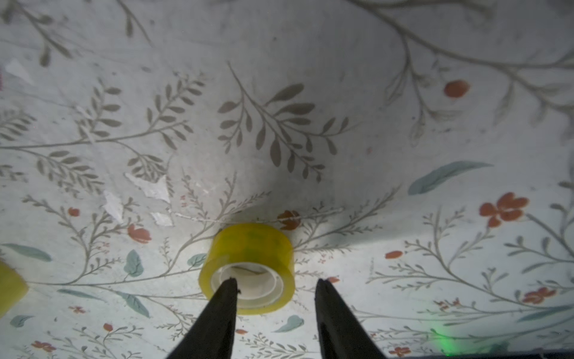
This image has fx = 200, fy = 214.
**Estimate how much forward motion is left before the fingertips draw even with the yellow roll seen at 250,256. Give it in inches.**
0.2 inches

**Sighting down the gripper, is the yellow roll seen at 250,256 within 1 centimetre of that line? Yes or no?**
no

